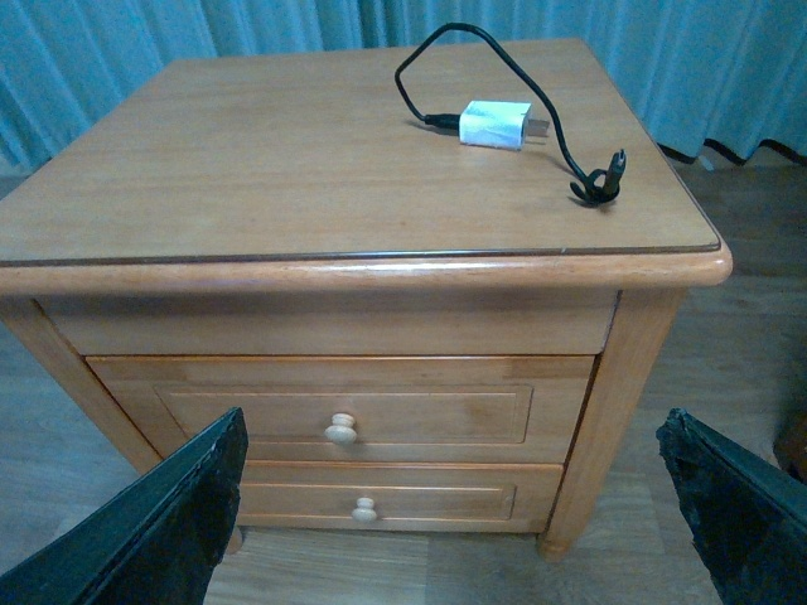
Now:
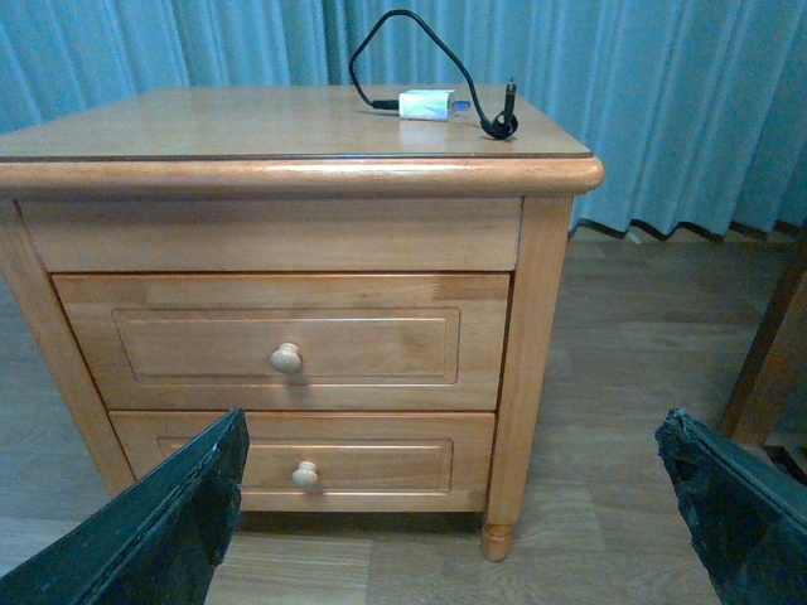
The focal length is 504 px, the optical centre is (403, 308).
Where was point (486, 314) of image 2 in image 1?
[562, 390]
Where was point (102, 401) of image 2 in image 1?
[156, 452]
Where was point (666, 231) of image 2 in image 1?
[745, 155]
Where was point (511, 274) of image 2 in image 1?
[596, 356]
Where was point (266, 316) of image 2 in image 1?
[317, 391]
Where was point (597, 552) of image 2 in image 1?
[655, 555]
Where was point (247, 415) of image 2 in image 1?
[303, 465]
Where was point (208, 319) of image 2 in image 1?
[255, 393]
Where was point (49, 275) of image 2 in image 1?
[82, 357]
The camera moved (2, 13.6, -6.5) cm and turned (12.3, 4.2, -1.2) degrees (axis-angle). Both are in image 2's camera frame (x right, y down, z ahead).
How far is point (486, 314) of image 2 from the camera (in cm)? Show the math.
Same point in image 1: (562, 390)
Lens distortion: small
Without the rotation = (562, 390) rotated by (-12.3, -4.2, 1.2) degrees = (527, 507)
Shift in y = 507 - 314 = 193 px
Pixels from centre = 507 - 308 = 199 px
Depth = (focal length * move down - pixels from centre * move ahead) / shift = (504 * 13.6 - 199 * (-6.5)) / 193 = (6854.4 - (-1293.5)) / 193 = 8147.9 / 193 = 42.2 cm
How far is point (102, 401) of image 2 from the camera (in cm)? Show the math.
Same point in image 1: (156, 452)
Lens distortion: small
Without the rotation = (156, 452) rotated by (-12.3, -4.2, 1.2) degrees = (78, 582)
Shift in y = 582 - 401 = 181 px
Pixels from centre = 582 - 308 = 274 px
Depth = (focal length * move down - pixels from centre * move ahead) / shift = (504 * 13.6 - 274 * (-6.5)) / 181 = (6854.4 - (-1781)) / 181 = 8635.4 / 181 = 47.7 cm
